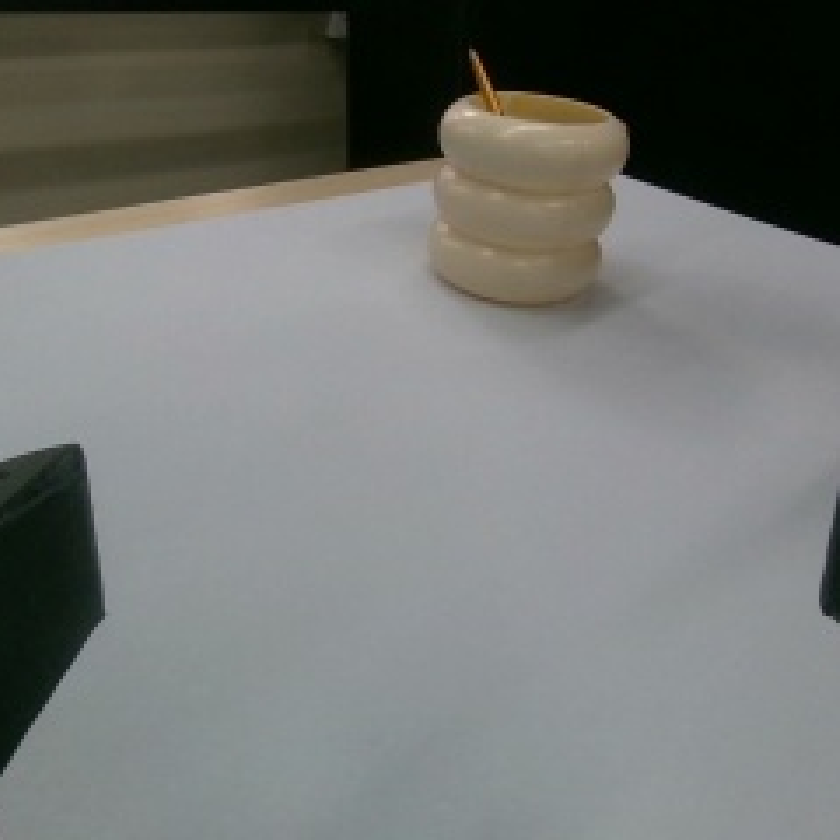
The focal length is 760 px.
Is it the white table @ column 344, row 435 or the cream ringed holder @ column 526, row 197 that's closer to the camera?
white table
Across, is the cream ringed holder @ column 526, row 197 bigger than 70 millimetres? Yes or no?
Yes.
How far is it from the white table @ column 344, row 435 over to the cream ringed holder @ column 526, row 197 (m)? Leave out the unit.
0.173
